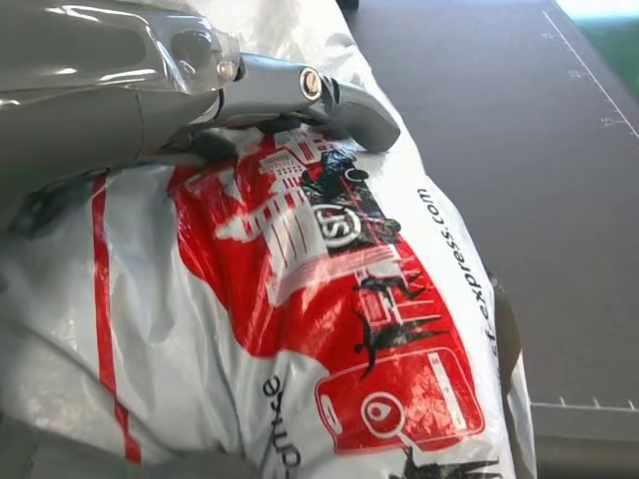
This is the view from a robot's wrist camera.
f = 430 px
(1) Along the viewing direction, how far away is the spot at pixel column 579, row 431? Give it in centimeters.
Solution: Somewhere near 11.9 cm.
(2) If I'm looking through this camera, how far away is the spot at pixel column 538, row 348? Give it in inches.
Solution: Depth: 5.2 in.
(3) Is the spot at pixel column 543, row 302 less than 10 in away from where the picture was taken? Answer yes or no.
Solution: yes
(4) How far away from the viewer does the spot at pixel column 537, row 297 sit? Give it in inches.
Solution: Estimated at 5.5 in.
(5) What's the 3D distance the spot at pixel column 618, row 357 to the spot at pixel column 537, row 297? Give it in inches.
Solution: About 1.0 in, straight-line.
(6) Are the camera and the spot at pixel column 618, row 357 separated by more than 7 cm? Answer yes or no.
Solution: yes
